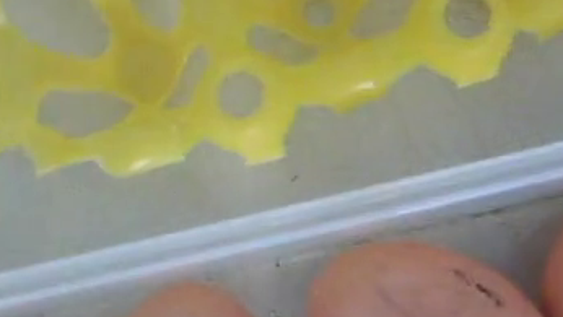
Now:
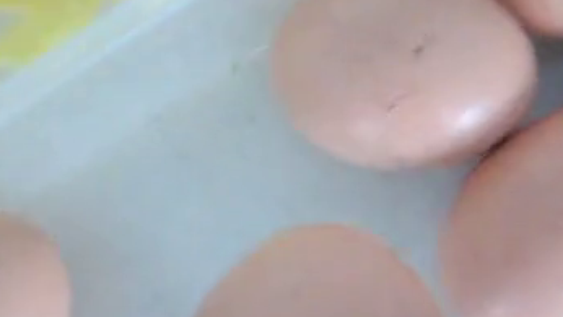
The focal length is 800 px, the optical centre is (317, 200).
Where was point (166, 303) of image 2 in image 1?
out of view
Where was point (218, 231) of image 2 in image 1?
out of view
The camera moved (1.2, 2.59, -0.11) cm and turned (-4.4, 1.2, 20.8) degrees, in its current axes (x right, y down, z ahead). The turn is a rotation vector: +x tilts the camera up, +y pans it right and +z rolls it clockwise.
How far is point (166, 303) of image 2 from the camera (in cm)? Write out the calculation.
In image 1: out of view, so can't triangulate
Depth by eye ~ 20.8 cm
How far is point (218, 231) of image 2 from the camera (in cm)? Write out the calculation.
In image 1: out of view, so can't triangulate
Depth by eye ~ 20.7 cm
